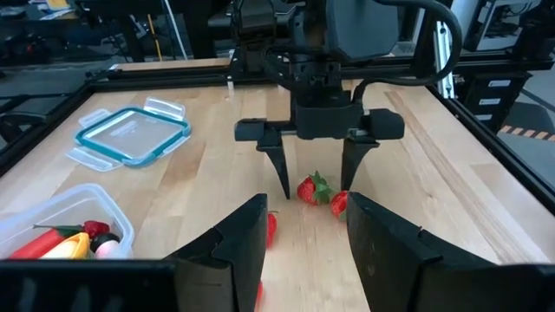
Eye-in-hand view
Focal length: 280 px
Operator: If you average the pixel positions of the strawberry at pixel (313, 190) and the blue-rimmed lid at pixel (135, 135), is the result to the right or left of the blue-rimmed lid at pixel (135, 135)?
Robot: right
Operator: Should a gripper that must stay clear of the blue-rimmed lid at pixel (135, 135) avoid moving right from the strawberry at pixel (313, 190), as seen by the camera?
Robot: no
